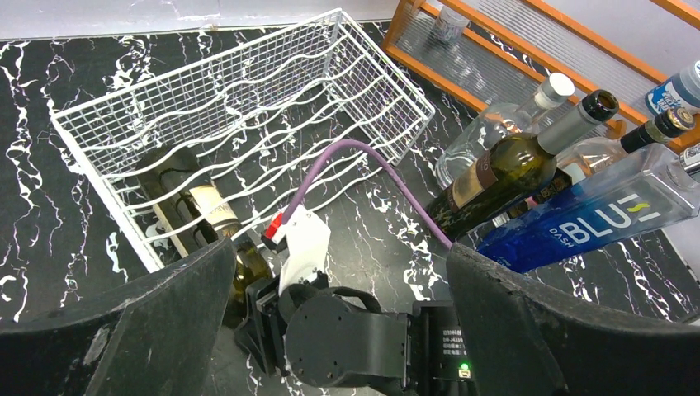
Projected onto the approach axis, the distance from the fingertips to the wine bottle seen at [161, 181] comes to 19.5 cm.
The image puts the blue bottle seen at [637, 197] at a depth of 32.7 cm.
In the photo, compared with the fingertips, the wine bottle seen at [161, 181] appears higher.
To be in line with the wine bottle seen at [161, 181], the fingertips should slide 20.5 cm left.
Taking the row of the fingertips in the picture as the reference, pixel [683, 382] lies below it.
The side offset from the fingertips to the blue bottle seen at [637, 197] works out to 27.5 cm right.
